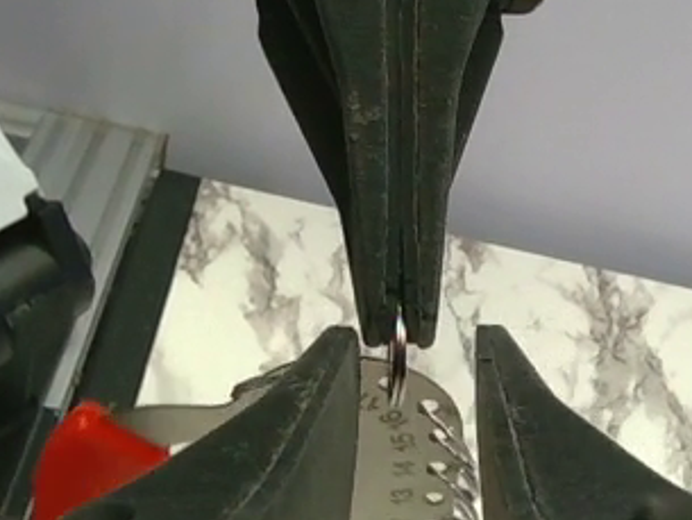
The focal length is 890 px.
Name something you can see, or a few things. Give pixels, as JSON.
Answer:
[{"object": "keyring", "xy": [400, 339]}]

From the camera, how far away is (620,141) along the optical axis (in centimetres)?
72.7

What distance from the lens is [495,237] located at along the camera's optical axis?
2.638 feet

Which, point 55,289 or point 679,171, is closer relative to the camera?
point 55,289

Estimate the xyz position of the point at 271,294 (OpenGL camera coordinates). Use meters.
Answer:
(-0.052, -0.024, -0.656)

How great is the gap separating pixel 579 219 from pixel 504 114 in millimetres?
133

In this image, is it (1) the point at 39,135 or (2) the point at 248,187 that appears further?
(2) the point at 248,187

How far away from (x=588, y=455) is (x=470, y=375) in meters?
0.563

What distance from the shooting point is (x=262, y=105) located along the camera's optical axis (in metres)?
0.729

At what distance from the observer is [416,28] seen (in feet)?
0.436

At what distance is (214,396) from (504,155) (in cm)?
32.3

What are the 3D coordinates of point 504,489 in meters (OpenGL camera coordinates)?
(0.015, -0.022, -0.085)

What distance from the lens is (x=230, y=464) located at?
0.302 ft

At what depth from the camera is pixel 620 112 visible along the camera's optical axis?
0.708 meters

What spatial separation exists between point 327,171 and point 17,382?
38.0cm

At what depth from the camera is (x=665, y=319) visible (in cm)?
74.2

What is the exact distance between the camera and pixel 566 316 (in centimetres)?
71.4

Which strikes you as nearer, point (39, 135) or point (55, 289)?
point (55, 289)
